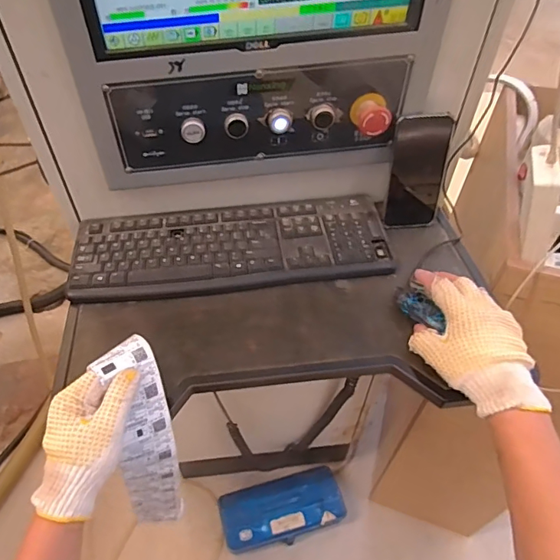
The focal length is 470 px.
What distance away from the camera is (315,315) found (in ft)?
1.962

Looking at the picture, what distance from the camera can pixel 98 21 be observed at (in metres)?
0.477

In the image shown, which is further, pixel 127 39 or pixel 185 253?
pixel 185 253

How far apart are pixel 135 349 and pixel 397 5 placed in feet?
1.539

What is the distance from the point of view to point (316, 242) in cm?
65.4

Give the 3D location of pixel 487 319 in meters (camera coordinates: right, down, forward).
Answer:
(0.211, 0.040, 0.504)

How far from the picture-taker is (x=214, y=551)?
1.387 m

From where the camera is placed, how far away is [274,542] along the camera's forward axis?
4.451 ft

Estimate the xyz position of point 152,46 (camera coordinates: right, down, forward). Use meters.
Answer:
(-0.144, -0.263, 0.506)

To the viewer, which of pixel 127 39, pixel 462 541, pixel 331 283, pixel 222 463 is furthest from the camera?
pixel 222 463

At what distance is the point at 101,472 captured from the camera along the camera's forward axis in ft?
1.366

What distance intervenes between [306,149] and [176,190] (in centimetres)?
21.9

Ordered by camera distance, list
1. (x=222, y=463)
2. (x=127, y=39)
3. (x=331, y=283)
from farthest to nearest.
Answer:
(x=222, y=463) > (x=331, y=283) > (x=127, y=39)

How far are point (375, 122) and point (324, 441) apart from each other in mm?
1106

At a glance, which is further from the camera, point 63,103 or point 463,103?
point 463,103

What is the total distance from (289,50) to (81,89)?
245mm

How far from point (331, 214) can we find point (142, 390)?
0.374 meters

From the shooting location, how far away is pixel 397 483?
57.70 inches

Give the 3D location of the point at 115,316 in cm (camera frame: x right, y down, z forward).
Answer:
(-21.4, 4.6, 58.5)

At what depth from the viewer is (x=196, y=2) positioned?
483 millimetres

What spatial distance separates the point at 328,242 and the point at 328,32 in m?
0.260

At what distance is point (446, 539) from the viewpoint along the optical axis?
1.386 m

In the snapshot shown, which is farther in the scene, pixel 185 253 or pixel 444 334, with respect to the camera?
pixel 185 253
